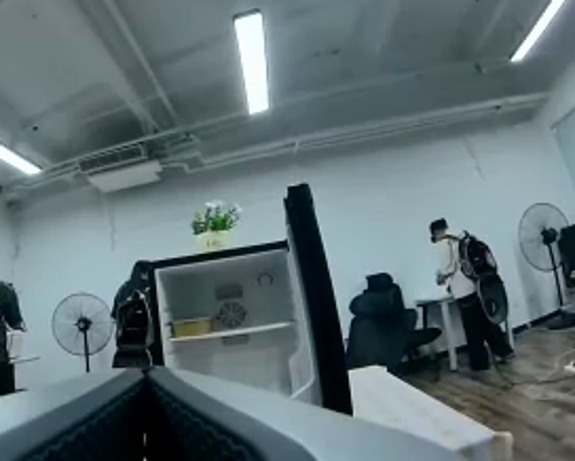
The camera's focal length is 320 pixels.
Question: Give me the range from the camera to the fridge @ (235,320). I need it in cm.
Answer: Its depth is about 100.6 centimeters.

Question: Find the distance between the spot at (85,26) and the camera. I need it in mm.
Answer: Looks like 1874 millimeters.

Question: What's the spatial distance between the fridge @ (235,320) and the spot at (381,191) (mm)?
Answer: 3403 millimeters or so.

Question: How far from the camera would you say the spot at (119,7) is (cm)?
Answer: Approximately 207.2 centimeters.

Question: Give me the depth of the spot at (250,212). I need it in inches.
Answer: About 155.6 inches.

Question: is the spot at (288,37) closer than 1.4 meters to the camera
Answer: No

